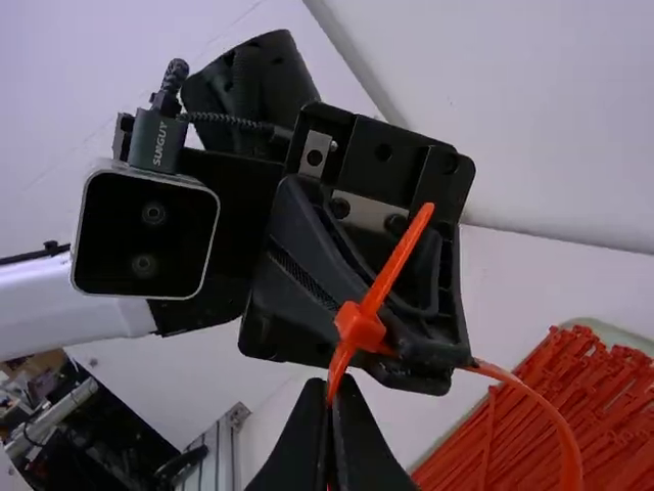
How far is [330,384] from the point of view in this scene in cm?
8.4

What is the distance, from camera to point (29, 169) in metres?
0.673

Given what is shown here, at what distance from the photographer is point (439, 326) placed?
94 millimetres

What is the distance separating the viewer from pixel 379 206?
0.456 feet

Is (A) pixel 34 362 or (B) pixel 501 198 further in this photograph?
(A) pixel 34 362

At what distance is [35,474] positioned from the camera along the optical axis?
1.669 meters

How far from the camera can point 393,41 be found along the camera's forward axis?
2.300 ft

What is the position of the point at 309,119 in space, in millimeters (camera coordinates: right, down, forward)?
(-7, -49, 149)

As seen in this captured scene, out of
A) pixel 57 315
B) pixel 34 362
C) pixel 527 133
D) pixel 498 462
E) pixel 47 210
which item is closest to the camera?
pixel 57 315

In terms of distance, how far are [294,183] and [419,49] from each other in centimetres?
63.1

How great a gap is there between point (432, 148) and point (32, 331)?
0.251m

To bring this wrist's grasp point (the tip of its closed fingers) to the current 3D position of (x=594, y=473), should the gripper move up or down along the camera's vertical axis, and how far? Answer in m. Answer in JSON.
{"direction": "down", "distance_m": 0.163}

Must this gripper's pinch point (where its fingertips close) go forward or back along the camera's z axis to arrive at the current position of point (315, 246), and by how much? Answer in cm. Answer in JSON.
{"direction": "forward", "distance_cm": 2.0}

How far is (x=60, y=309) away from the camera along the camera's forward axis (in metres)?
0.236

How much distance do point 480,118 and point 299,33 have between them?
38.0 cm

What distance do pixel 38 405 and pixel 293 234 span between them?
215.9 cm

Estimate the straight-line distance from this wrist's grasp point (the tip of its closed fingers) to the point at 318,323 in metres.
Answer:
0.021

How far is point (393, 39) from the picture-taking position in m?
0.696

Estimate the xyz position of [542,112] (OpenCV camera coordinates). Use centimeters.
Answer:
(28.7, -18.5, 53.4)

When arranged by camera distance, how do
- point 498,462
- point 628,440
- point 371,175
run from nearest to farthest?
1. point 371,175
2. point 628,440
3. point 498,462

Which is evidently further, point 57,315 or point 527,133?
point 527,133

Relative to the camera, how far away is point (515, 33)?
486 millimetres

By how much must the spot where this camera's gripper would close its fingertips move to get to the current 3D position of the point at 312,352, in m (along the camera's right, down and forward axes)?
(-0.007, 0.007, 0.070)

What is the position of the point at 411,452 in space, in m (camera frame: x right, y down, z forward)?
(0.104, 0.254, 0.499)

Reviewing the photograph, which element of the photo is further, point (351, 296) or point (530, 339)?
point (530, 339)

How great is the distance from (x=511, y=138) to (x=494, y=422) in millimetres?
418

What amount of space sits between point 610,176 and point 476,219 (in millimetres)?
383
